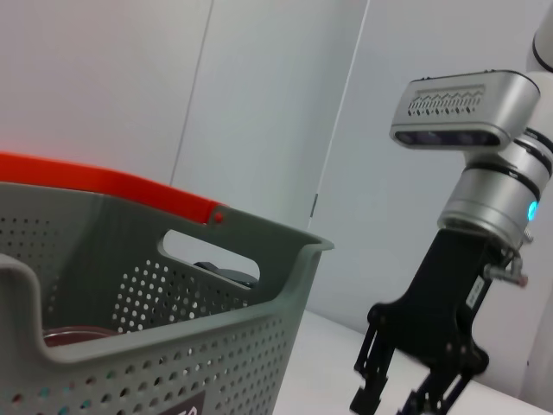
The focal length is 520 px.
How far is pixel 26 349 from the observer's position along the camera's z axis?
0.177 metres

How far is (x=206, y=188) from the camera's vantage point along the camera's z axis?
664 millimetres

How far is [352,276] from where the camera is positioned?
91.6cm

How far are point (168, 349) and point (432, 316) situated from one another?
20.2 cm

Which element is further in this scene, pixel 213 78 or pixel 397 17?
pixel 397 17

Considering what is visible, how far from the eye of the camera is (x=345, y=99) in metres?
0.918

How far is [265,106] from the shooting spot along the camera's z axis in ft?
2.366

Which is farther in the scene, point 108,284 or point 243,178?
point 243,178

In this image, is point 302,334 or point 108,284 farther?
point 302,334

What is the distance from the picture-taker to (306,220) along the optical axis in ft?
3.056

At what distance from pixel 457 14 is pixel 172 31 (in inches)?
20.12

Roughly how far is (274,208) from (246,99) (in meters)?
0.204

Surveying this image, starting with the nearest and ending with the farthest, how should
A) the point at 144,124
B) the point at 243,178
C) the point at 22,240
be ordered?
the point at 22,240
the point at 144,124
the point at 243,178

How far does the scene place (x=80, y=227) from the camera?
0.491 meters

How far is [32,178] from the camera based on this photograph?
1.467 feet

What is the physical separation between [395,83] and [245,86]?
1.065 feet

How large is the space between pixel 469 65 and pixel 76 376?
79.6 centimetres

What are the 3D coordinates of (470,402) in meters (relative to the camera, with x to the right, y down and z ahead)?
(0.266, 0.256, 0.709)

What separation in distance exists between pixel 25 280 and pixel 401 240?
2.541 ft

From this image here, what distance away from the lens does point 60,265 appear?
484 millimetres

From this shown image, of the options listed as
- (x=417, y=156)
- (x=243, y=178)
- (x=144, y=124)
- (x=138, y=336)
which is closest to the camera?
(x=138, y=336)

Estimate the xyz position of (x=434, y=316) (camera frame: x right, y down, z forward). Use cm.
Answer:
(11.3, 7.3, 36.7)

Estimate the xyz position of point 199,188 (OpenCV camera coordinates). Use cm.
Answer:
(-8.9, -2.8, 65.0)
